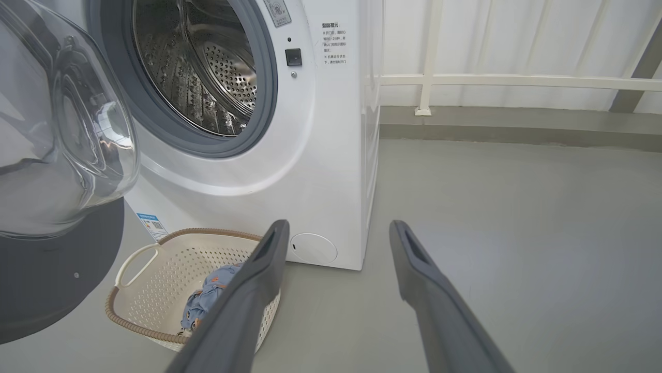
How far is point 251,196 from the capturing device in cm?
48.5

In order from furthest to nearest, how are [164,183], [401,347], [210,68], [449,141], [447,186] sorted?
1. [449,141]
2. [447,186]
3. [210,68]
4. [164,183]
5. [401,347]

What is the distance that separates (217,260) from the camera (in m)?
0.572

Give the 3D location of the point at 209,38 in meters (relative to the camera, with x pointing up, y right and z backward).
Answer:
(0.345, -0.283, -0.591)

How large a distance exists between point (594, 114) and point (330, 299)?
1.286 m

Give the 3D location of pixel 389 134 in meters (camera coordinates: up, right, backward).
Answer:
(0.210, 0.248, -1.061)

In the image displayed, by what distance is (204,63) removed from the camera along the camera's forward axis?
0.612m

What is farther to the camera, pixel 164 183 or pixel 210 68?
pixel 210 68

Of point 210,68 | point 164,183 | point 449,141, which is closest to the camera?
point 164,183

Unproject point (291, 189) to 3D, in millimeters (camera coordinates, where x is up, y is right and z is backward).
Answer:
(-8, -67, -452)

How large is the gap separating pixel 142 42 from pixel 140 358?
0.587 meters

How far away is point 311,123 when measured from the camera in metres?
0.370

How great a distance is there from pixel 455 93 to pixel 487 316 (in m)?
0.934

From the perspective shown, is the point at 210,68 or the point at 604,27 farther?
the point at 604,27

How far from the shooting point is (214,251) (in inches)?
22.10

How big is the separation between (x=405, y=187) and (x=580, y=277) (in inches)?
17.94

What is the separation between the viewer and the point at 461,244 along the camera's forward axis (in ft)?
2.006

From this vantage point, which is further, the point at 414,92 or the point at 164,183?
the point at 414,92

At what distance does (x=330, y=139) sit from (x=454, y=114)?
0.902 m

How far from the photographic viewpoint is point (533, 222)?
0.647 m

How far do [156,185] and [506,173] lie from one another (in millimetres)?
991

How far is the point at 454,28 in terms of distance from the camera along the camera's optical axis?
3.006 feet

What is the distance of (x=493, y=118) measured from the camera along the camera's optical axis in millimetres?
1023
